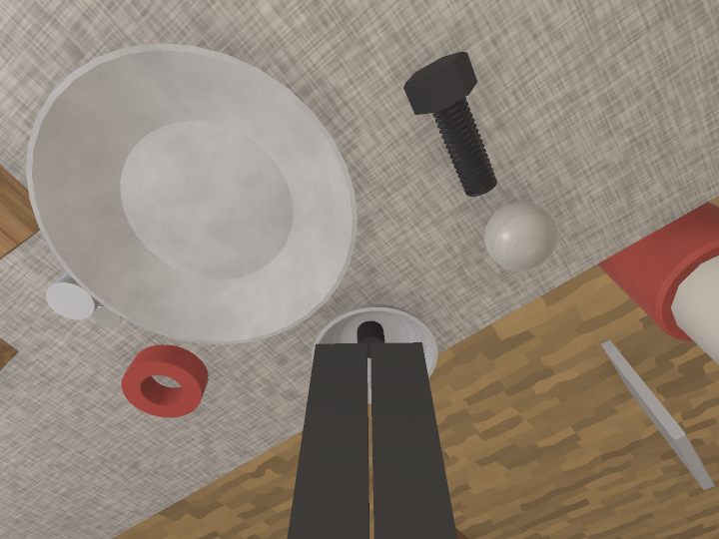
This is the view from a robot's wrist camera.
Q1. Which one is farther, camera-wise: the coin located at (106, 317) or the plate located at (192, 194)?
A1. Between the coin located at (106, 317) and the plate located at (192, 194), the greater distance from the camera belongs to the coin.

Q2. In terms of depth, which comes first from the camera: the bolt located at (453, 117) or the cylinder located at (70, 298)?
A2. Between the bolt located at (453, 117) and the cylinder located at (70, 298), the one more in the foreground is the bolt.

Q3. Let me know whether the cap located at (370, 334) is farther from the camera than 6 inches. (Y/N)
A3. Y

